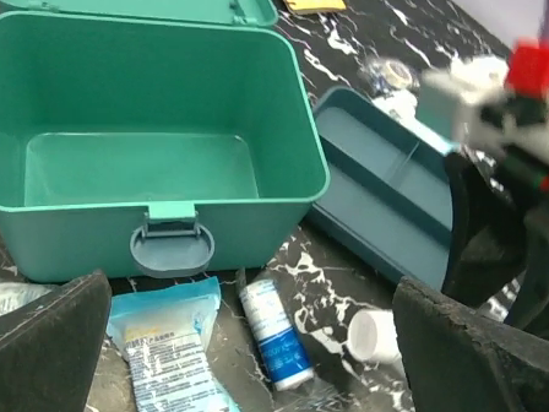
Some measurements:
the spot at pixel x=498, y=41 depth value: 0.70 metres
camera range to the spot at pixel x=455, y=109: 0.22 metres
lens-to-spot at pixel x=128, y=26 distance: 0.35 metres
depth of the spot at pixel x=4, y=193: 0.32 metres
